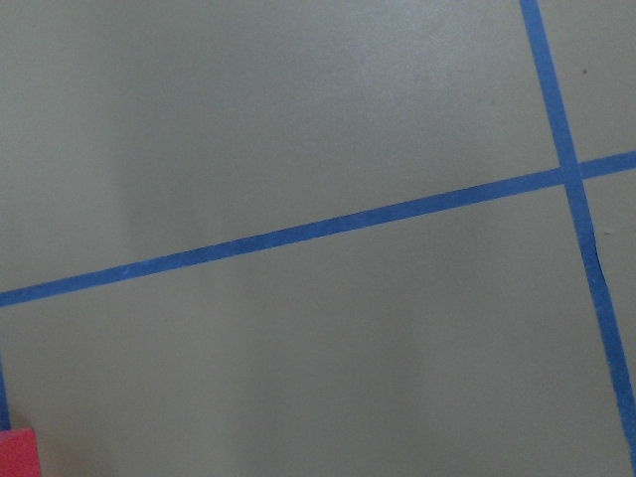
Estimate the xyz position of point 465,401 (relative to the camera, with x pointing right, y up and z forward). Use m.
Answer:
(0.088, -0.098, 0.273)

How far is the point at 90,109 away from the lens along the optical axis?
1.039 ft

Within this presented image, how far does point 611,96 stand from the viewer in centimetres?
26.8

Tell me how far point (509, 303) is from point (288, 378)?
0.466ft

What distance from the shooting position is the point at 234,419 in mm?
293

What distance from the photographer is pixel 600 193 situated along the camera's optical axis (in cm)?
26.7

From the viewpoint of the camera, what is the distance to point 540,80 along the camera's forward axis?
27.4 centimetres

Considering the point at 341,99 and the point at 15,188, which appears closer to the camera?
the point at 341,99

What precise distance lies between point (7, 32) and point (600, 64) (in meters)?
0.399

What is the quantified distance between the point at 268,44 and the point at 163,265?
0.530ft

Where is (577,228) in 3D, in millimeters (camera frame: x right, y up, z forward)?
(152, 5, 267)

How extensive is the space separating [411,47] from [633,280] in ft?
0.624

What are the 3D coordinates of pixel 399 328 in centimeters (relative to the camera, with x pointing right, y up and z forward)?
(5.0, -5.6, 28.0)

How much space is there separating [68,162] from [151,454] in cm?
20.6

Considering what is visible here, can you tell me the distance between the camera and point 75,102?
1.045 feet

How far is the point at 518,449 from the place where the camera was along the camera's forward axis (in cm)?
26.8

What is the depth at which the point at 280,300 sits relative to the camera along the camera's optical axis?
11.49 inches

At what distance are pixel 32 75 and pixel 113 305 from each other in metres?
0.175

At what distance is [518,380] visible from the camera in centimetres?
26.9

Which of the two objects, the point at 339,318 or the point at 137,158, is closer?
the point at 339,318

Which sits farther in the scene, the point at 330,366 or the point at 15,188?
the point at 15,188
